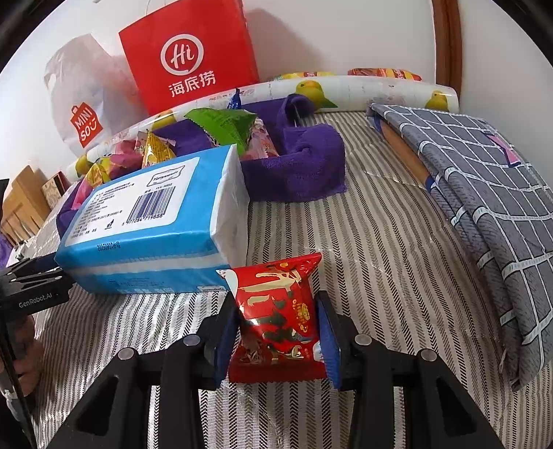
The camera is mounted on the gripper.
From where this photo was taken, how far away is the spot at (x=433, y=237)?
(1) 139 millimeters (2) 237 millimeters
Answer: (1)
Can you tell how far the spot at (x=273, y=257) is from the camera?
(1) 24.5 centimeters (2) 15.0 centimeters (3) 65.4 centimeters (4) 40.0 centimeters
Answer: (2)
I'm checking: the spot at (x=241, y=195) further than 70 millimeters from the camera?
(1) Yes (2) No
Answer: (1)
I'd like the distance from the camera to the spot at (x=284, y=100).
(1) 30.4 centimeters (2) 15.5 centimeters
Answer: (1)
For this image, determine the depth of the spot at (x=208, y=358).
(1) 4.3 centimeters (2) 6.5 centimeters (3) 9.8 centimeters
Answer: (2)
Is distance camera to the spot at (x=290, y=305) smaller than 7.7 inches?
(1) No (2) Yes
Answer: (2)
